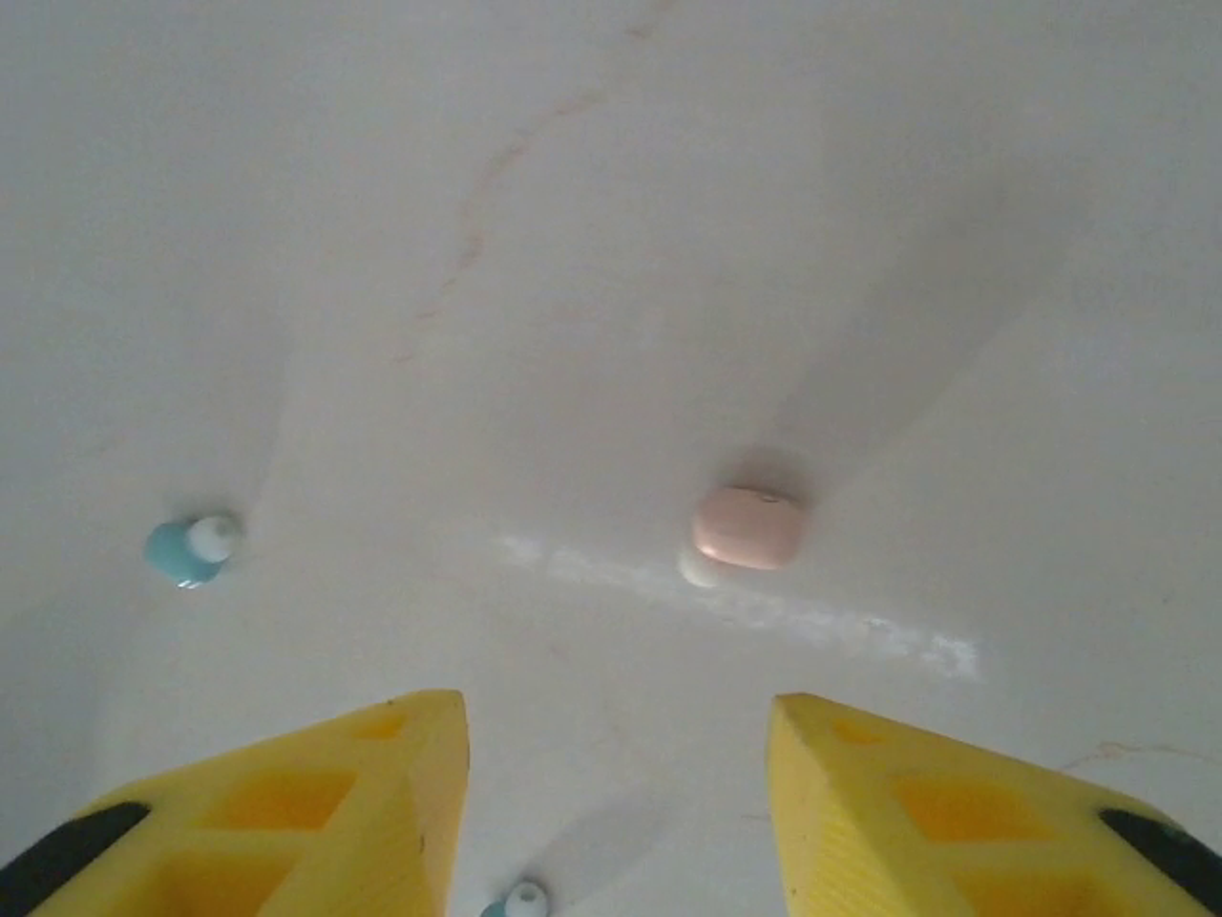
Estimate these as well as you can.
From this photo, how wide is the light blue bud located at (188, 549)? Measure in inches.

1.0

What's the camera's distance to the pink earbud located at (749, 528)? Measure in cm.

15.6

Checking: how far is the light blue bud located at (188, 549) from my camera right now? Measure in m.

0.206

